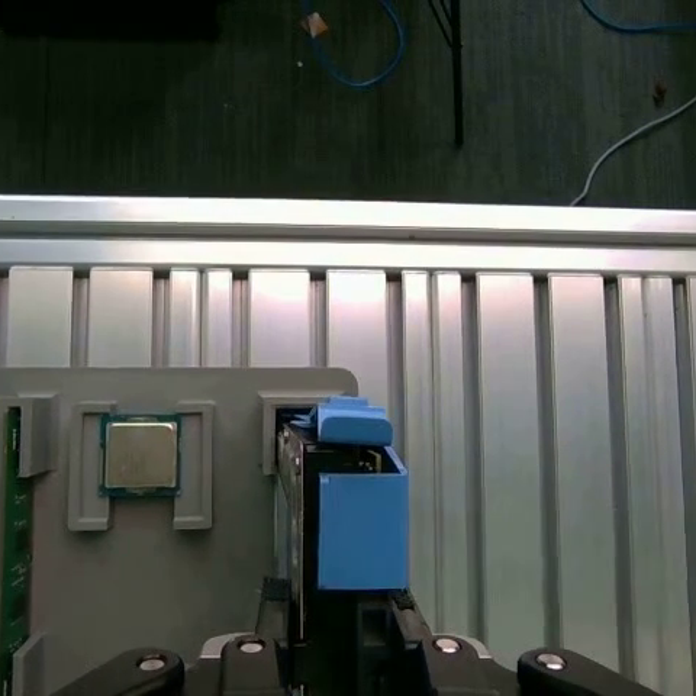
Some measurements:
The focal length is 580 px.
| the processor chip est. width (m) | 0.033 |
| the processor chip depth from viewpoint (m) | 0.261 |
